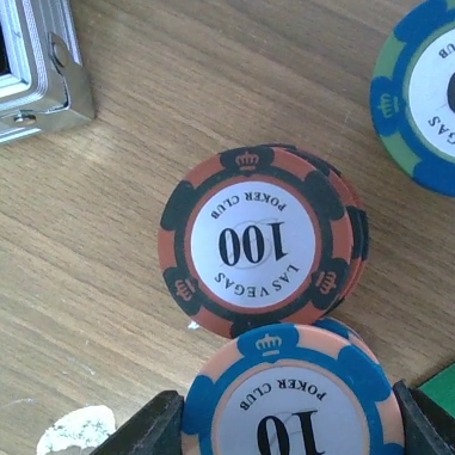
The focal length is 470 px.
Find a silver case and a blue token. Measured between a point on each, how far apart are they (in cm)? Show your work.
Silver case: pixel (43, 97), depth ~ 11.4 cm
Blue token: pixel (293, 426), depth ~ 8.2 cm
Gap across the image ~ 9.2 cm
Depth gap = 11.4 - 8.2 = 3.2 cm
Total distance = sqrt(gap across the image**2 + depth gap**2) = sqrt(9.2**2 + 3.2**2) = 9.7 cm
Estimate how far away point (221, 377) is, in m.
0.083
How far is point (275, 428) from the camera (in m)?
0.082
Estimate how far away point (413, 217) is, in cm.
13.1
